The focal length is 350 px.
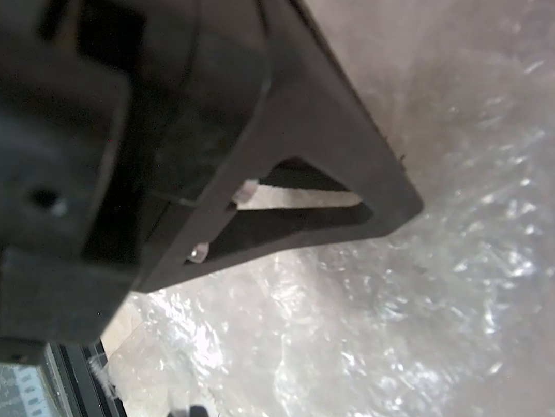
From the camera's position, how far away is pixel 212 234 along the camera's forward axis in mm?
83

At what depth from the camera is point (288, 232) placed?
104 mm

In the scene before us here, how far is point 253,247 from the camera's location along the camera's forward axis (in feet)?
0.324

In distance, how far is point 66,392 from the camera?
279 millimetres

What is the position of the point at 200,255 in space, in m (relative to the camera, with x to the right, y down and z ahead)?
(-0.020, 0.011, 0.089)

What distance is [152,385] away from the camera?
253 mm

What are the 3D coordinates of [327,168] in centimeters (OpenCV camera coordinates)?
(1.0, -0.8, 8.2)

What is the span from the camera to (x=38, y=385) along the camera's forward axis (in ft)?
0.942

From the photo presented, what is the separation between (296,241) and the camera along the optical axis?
0.354ft

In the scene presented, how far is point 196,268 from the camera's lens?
0.296 feet

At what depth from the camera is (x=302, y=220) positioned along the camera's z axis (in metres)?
0.108
